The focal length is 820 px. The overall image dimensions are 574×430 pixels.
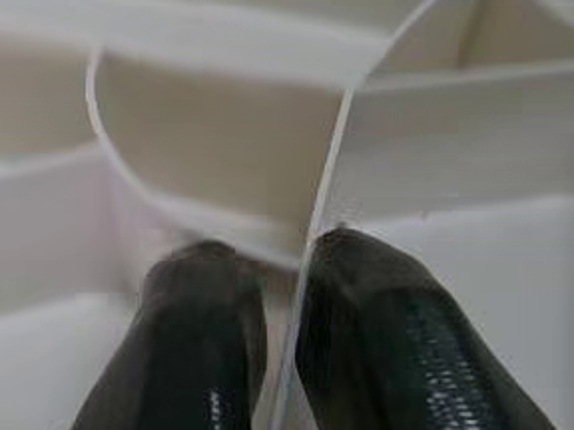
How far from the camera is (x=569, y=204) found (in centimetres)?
13.3

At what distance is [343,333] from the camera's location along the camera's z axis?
0.07 meters

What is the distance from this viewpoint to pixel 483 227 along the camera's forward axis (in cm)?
13.2

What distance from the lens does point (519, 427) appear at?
6.6cm

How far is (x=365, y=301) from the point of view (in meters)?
0.07
